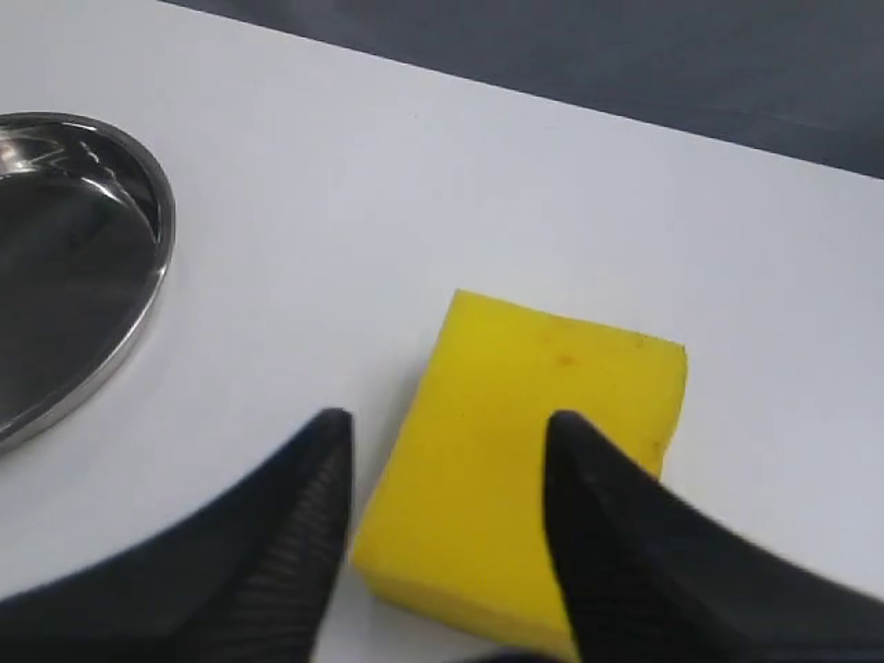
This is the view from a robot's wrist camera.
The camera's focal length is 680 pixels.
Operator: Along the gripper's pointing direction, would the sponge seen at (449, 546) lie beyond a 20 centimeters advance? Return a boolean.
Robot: False
